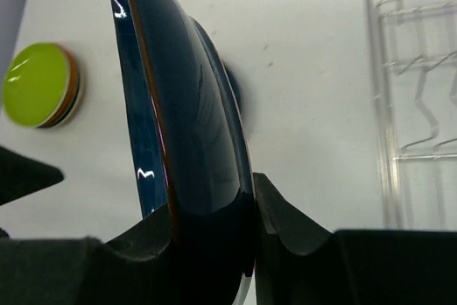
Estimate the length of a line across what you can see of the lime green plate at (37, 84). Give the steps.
Actual span: about 15.0 cm
Edges: (17, 122), (53, 44)
Apparent span = sqrt((53 - 17)^2 + (122 - 44)^2) = 86 px
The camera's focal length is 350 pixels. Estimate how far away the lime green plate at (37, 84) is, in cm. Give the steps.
Distance = focal length * actual span / apparent span = 350 * 15.0 / 86 = 61.0 cm
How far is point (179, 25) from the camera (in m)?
0.100
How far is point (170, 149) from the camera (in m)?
0.085
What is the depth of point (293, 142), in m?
0.448
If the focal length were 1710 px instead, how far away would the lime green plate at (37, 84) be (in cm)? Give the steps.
Distance = focal length * actual span / apparent span = 1710 * 15.0 / 86 = 298.3 cm
